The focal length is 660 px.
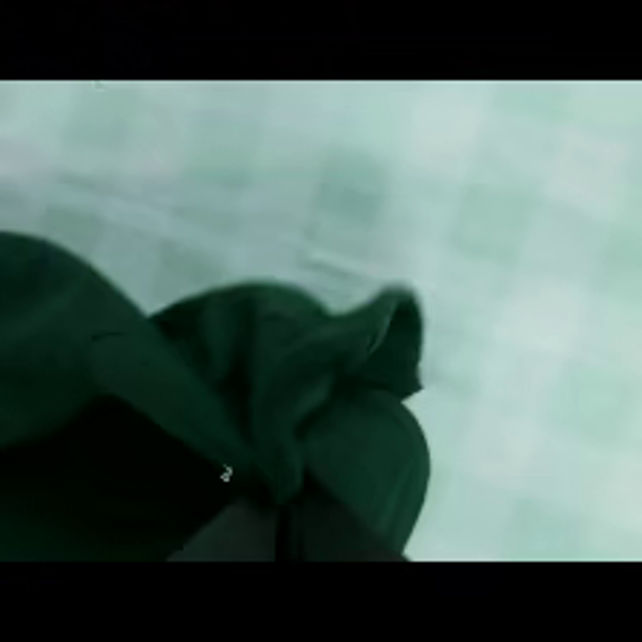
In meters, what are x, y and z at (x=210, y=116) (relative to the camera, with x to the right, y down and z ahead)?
(-0.039, -0.140, 0.381)

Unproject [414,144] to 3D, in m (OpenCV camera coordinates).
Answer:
(0.075, -0.117, 0.362)

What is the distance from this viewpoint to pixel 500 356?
14.17 inches

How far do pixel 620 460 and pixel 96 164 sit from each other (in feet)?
1.116

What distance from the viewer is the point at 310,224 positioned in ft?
1.230

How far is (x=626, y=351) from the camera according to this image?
347mm

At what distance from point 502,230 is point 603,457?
132 millimetres

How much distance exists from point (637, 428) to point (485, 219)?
13.7 centimetres

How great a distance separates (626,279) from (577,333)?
37 mm

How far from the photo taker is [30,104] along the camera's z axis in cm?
39.9

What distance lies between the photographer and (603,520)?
1.160 feet

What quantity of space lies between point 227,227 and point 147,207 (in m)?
0.051

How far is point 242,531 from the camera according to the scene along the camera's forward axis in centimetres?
14.5

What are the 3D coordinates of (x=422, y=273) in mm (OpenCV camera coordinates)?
(80, -46, 365)

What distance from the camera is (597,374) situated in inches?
13.79

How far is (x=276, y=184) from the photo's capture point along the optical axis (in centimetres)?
37.7

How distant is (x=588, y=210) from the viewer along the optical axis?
34.7 cm

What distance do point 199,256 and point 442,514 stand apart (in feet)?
0.672
